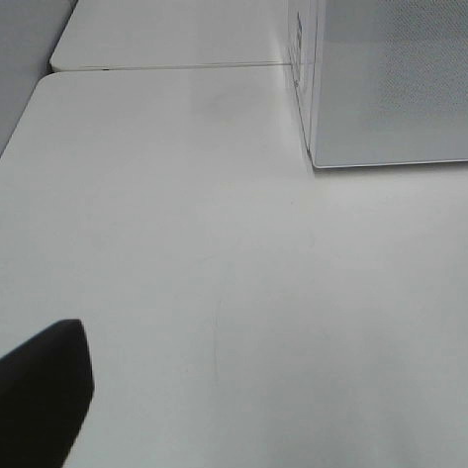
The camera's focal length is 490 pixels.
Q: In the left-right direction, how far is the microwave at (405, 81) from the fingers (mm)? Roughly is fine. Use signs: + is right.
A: +125
